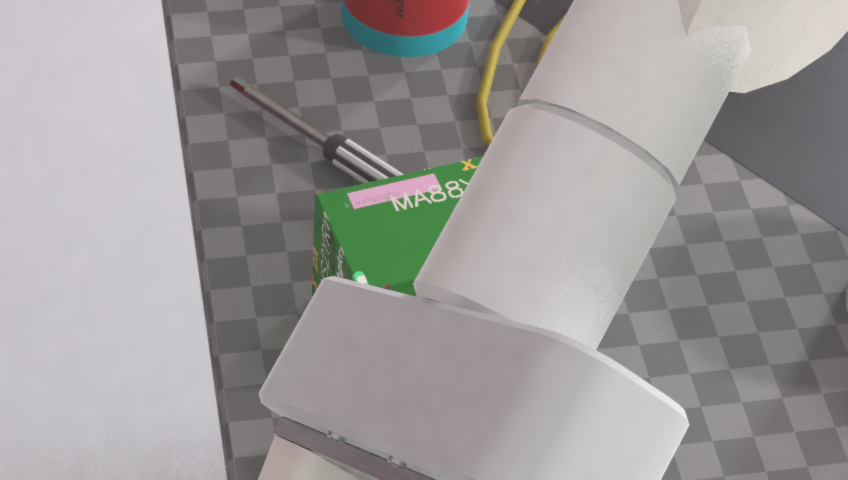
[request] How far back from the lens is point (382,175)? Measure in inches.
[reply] 38.7
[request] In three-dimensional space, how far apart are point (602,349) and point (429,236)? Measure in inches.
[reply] 4.4
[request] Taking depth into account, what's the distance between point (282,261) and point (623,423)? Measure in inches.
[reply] 20.8
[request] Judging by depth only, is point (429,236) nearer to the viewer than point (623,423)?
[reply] No
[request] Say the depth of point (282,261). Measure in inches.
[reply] 37.8
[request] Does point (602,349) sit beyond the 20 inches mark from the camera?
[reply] Yes
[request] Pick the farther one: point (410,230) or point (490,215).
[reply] point (410,230)
